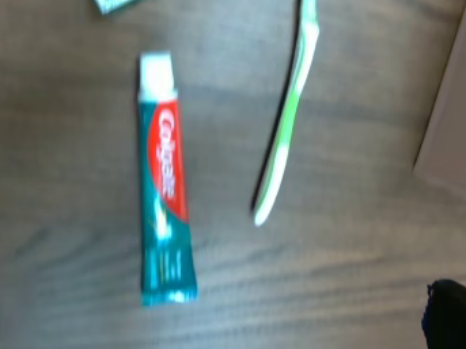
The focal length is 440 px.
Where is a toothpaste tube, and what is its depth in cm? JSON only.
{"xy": [170, 285], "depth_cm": 25.4}
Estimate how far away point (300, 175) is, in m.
0.27
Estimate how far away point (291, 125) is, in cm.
25.1
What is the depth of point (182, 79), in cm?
24.5
